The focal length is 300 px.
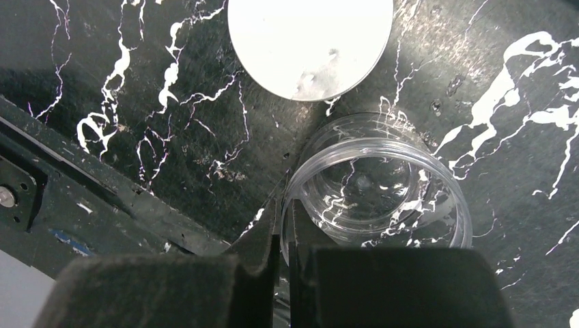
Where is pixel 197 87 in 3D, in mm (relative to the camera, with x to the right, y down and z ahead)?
(-57, -50, 183)

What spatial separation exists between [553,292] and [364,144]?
0.165 meters

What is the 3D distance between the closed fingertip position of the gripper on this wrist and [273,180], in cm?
5.0

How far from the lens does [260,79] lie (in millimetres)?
162

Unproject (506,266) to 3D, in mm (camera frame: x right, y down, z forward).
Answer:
(139, 64, 187)

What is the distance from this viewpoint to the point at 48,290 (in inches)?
11.52

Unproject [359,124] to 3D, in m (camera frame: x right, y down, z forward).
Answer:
(0.040, -0.025, 0.169)

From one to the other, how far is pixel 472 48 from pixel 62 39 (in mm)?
244

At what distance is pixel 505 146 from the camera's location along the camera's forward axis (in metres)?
0.161

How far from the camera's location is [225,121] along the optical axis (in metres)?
0.188

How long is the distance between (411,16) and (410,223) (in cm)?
12.0

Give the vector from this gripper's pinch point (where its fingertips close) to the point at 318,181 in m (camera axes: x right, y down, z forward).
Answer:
(0.020, -0.010, 0.037)

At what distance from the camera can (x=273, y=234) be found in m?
0.097

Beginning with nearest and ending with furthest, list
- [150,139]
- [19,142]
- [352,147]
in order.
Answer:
[352,147] → [150,139] → [19,142]

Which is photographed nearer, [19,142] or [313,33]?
[313,33]

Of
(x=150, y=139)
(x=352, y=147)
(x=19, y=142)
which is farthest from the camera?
(x=19, y=142)

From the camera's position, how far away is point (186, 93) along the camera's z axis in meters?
0.186

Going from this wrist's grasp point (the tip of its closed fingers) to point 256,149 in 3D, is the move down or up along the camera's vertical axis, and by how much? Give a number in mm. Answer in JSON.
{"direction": "up", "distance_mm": 30}

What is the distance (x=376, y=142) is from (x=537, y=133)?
0.290 feet

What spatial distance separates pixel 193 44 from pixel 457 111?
154 mm

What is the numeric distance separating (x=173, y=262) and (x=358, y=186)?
16.3 cm

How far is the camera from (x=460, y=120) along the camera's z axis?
16.1cm

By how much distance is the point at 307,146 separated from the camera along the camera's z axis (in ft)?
0.592

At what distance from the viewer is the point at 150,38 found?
0.178 meters

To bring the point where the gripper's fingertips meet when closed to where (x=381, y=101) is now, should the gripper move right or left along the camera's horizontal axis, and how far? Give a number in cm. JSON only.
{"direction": "right", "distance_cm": 5.3}

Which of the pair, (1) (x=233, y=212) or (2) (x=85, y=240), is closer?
(1) (x=233, y=212)

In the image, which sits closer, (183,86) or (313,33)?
(313,33)
